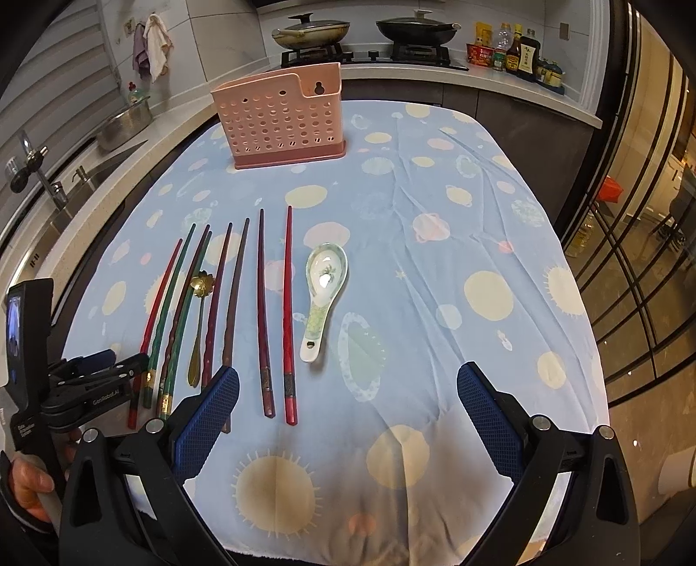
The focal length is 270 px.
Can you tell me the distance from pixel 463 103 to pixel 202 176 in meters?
0.791

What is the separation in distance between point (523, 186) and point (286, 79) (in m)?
0.360

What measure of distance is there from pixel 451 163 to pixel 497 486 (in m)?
0.392

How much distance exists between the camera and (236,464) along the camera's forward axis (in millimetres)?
157

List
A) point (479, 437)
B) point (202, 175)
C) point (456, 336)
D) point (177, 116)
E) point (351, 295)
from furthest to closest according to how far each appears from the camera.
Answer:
point (177, 116) → point (202, 175) → point (351, 295) → point (456, 336) → point (479, 437)

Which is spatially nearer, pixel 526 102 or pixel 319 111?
pixel 319 111

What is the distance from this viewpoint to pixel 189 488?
142mm

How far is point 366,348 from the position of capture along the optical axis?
0.672 feet

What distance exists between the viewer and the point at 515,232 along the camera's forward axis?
26.5 cm

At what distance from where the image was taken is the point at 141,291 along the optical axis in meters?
0.256

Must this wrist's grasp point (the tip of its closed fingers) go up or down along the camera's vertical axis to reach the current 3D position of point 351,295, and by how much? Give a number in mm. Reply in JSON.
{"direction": "up", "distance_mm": 34}

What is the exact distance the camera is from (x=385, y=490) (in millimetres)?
144

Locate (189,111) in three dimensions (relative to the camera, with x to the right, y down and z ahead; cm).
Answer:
(-47.7, -53.7, 56.0)

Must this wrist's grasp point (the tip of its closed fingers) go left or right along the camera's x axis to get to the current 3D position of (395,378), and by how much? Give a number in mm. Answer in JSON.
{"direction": "right", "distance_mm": 32}

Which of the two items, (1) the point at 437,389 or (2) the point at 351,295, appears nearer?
(1) the point at 437,389

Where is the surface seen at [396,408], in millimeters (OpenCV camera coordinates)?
(33, 81, 177)

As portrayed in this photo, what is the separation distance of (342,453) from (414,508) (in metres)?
0.065

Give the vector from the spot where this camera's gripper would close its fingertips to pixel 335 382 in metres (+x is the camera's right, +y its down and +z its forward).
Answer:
(-0.011, 0.030, 0.063)

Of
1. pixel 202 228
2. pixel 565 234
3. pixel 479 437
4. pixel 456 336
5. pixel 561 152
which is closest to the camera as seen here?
pixel 479 437

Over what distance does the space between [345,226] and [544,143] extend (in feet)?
3.083

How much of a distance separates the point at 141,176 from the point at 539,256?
27.58 inches

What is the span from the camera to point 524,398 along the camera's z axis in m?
0.168

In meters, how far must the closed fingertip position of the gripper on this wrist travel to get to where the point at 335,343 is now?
0.081

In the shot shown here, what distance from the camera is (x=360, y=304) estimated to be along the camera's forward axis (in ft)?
0.746

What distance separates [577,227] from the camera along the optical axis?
0.838 m

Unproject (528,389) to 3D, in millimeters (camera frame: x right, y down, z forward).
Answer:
(144, 77, 172)

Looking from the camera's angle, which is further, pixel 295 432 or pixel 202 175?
pixel 202 175
